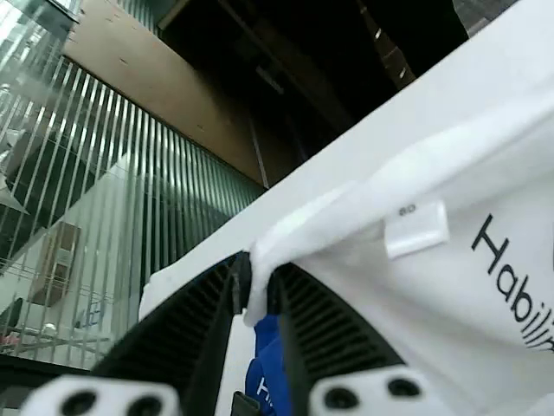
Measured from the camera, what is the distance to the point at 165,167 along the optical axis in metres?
1.199

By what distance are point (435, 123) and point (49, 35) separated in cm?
122.1

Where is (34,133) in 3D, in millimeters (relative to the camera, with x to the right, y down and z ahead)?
(-587, -180, 950)

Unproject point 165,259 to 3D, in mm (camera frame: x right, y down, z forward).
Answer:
(-279, 129, 986)

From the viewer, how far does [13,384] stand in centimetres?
51.5

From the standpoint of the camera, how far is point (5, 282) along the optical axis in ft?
2.318

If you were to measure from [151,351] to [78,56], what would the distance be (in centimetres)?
134.5

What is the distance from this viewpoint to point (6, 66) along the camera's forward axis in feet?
3.299

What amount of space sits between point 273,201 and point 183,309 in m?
0.517

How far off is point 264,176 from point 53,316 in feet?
3.066

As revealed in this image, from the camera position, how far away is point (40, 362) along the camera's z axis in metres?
0.543

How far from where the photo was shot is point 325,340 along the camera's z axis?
93mm

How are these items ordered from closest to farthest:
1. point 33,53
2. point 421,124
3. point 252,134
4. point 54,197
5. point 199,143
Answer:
1. point 421,124
2. point 54,197
3. point 33,53
4. point 199,143
5. point 252,134

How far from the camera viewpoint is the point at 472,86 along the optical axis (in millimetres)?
468

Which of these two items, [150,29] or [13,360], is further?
[150,29]

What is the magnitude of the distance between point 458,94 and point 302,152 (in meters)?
1.303

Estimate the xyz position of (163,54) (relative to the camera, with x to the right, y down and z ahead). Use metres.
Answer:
(-0.449, -0.610, 1.554)

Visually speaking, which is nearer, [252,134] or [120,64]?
[120,64]

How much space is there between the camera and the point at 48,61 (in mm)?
1124

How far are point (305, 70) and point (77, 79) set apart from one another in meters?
0.681

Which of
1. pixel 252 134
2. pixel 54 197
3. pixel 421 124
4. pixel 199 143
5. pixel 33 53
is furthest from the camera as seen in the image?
pixel 252 134

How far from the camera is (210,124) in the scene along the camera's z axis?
1486mm
